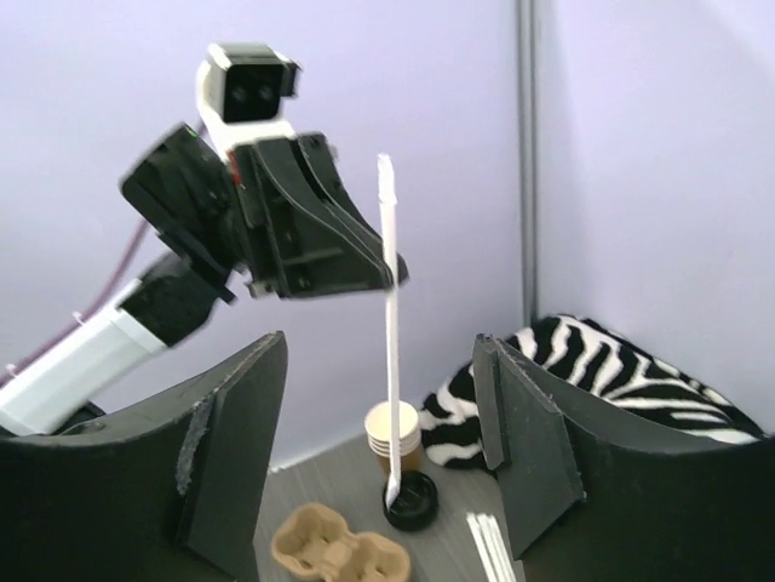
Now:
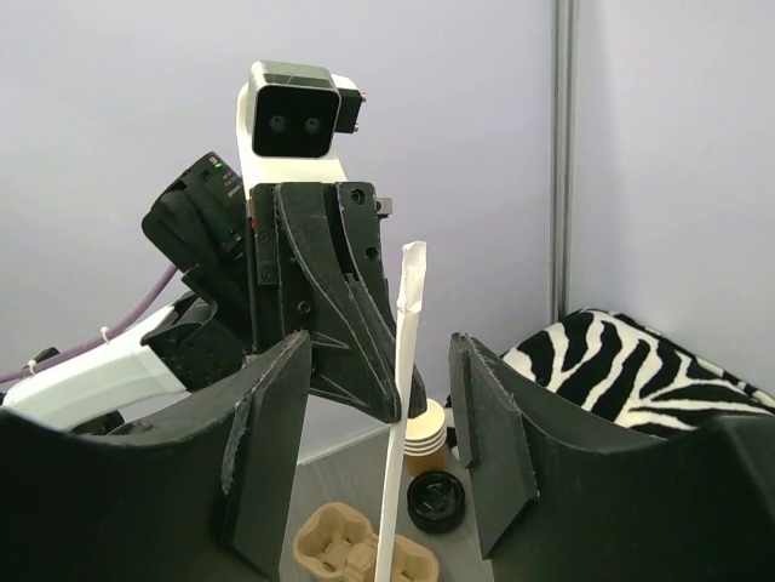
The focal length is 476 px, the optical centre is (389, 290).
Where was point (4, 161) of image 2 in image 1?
out of view
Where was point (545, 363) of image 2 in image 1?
hidden
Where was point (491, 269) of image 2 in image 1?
[463, 276]
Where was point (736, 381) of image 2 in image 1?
[689, 380]
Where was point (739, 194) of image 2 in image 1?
[686, 205]
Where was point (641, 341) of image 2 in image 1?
[603, 344]
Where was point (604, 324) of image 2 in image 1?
[571, 328]
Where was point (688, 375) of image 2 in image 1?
[645, 375]
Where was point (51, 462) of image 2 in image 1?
on the gripper
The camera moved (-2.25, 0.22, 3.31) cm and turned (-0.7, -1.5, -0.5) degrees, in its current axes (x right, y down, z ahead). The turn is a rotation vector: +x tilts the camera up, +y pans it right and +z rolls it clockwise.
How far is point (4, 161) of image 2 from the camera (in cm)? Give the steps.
Same point in image 1: out of view, so can't triangulate
Estimated depth: about 58.3 cm
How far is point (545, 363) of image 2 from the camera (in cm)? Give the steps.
Same point in image 1: hidden, so can't triangulate
Estimated depth: about 78.3 cm
